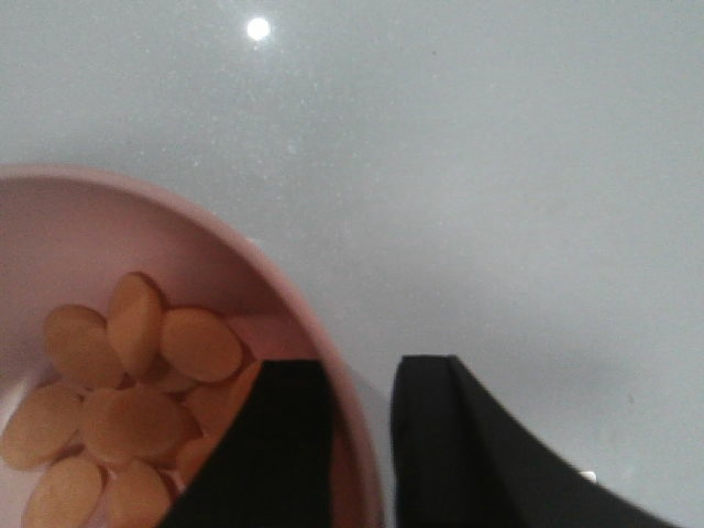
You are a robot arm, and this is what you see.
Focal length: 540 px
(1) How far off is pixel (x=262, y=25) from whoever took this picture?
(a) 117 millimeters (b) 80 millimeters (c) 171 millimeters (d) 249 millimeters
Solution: (c)
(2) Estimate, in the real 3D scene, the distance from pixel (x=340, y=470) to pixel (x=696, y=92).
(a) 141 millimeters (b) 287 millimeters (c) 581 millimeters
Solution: (a)
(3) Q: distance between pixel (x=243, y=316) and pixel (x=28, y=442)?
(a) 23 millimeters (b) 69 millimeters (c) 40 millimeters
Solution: (b)
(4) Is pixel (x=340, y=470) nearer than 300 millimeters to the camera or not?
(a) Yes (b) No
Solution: (a)
